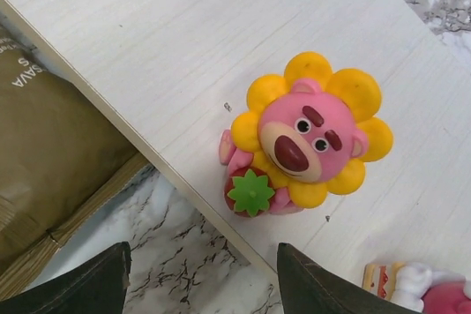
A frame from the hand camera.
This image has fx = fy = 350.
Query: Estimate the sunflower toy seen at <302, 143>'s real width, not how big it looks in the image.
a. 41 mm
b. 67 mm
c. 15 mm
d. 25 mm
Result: b. 67 mm
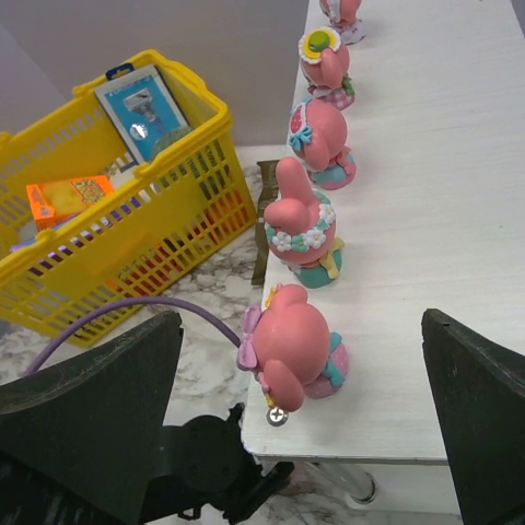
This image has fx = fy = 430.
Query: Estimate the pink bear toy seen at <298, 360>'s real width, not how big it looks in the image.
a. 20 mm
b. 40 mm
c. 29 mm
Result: b. 40 mm
